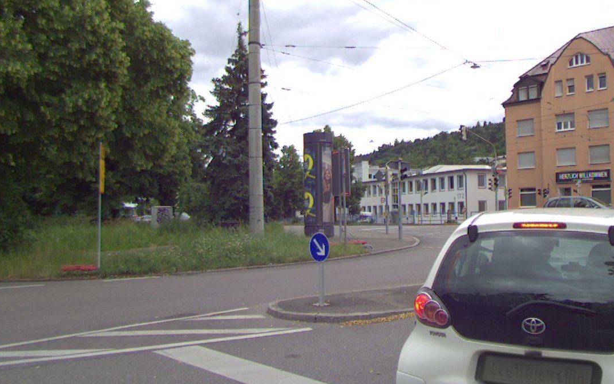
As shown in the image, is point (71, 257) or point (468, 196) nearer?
point (71, 257)

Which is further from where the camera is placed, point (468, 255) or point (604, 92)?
point (604, 92)

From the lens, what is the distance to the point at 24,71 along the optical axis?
15.1 m

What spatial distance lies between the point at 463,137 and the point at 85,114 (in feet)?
80.9

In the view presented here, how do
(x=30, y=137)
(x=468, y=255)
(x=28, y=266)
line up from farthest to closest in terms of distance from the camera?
(x=30, y=137)
(x=28, y=266)
(x=468, y=255)

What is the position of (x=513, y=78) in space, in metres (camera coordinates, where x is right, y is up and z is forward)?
(20.90, 11.01, 55.62)

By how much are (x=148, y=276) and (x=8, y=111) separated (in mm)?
6066

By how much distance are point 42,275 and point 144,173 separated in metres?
21.9

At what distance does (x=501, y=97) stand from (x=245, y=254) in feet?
153

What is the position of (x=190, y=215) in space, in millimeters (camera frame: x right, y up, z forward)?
(-6556, -1271, 32262)

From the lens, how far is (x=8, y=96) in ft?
51.1

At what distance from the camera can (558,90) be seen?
52234mm

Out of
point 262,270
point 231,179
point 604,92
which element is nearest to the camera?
point 262,270

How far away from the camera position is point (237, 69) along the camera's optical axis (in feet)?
109

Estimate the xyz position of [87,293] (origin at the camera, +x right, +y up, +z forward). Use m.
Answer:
(-3.99, -1.78, 10.55)

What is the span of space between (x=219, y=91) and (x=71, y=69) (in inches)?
570

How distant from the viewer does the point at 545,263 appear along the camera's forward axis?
12.6 ft

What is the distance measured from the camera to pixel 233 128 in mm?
31633

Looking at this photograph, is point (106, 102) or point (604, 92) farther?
point (604, 92)

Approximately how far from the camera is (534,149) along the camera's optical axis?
54.1 metres

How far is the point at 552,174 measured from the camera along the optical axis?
52647 millimetres

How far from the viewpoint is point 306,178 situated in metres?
26.8

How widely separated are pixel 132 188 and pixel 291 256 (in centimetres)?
2204
